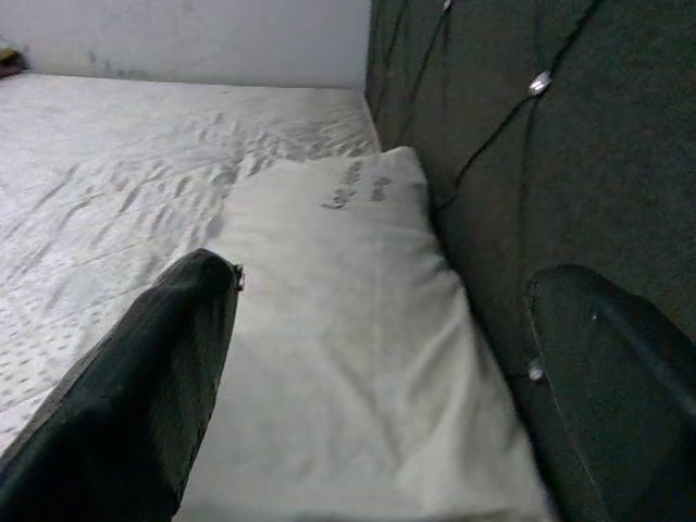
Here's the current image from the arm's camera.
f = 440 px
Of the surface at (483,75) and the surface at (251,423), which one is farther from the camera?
The surface at (483,75).
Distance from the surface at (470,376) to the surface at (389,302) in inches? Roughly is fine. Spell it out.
Four inches.
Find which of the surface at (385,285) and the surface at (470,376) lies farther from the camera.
The surface at (385,285).
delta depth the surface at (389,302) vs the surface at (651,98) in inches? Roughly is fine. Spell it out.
Six inches.
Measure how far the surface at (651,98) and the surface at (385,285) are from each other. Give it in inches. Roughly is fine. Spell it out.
Ten inches.
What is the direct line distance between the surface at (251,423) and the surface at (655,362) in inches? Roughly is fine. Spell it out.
Twelve inches.
